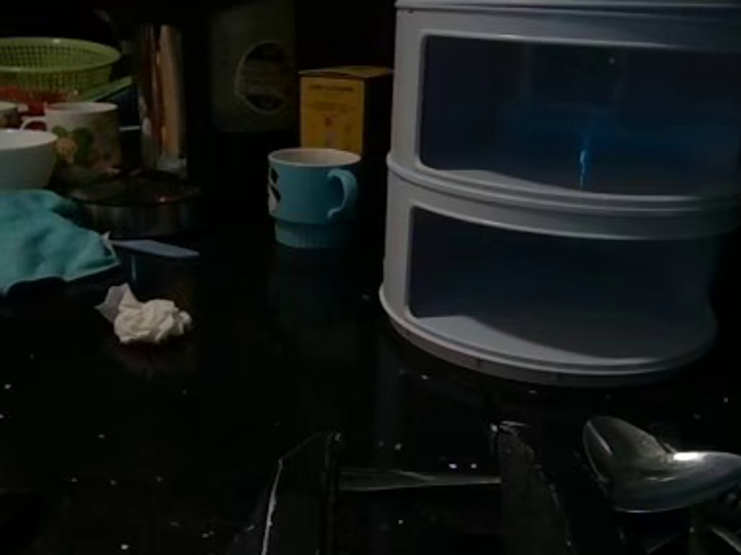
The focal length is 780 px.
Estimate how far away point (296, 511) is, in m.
0.09
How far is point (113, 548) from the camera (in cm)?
31.4
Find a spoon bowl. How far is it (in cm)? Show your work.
Pixel: (664, 467)
Edge pixels: (587, 455), (722, 496)
Size in the image = √((722 − 587)² + (496 − 455)²) = 141 px
Physical size ≈ 6.0 cm
Depth = focal length × physical size / size in the image = 780 × 6.0 / 141 = 33.2 cm
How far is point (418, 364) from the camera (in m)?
0.49
